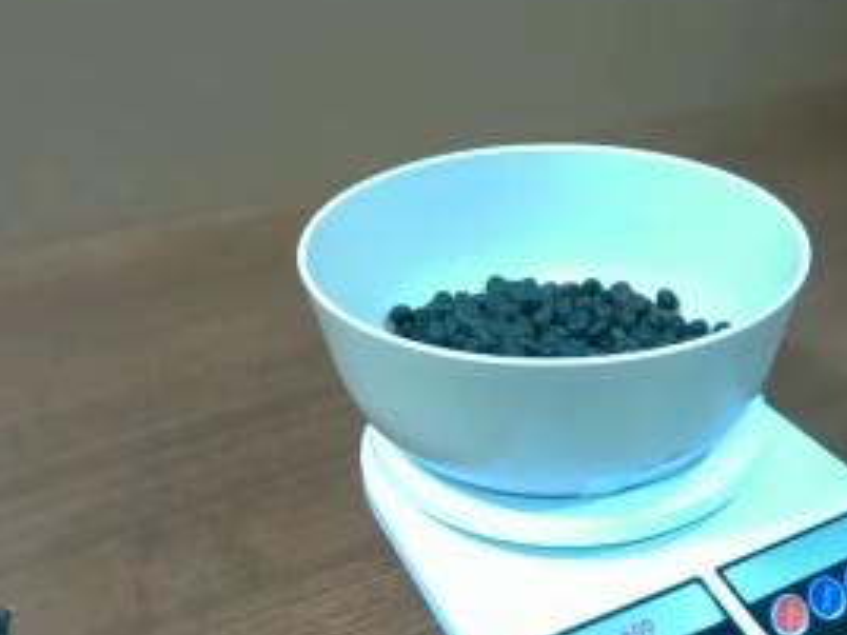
Prompt: Before I pick it up, is the white bowl wider than 10 centimeters? Reply YES or NO.
Response: YES

